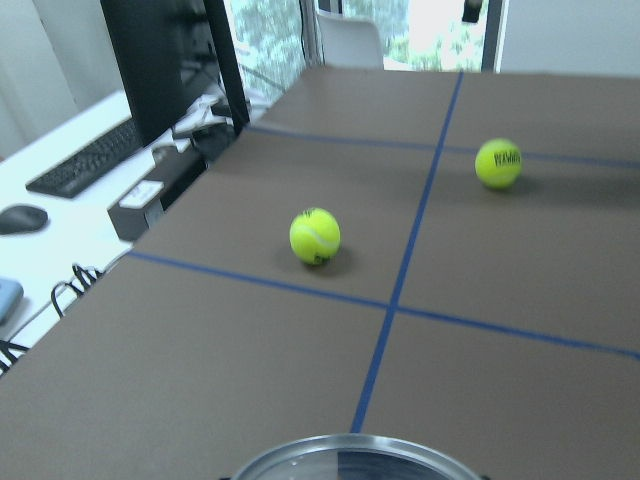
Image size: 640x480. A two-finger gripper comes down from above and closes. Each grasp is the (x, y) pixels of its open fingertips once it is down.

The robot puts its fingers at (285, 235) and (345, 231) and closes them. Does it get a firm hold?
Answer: Yes

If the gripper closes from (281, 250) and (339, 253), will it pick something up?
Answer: No

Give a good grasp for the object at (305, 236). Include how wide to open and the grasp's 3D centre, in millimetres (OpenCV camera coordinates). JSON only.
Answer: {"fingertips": [[288, 233], [342, 238]], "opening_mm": 75, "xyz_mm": [-7, -8, 618]}

